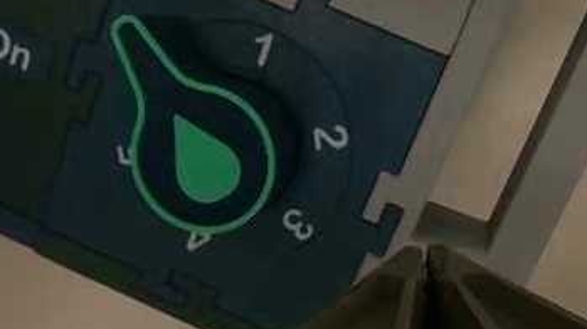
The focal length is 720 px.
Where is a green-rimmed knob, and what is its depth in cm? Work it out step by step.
Location: (209, 146)
Edge pixels: (139, 194), (217, 73)
Span in pixels = sqrt((217 - 139)**2 + (194 - 73)**2) = 144 px
True span ~ 4.0 cm
Depth = focal length * true span / span in pixels = 720 * 4.0 / 144 = 20.0 cm
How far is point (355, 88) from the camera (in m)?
0.205
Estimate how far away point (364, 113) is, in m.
0.206
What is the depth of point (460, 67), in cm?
19.9
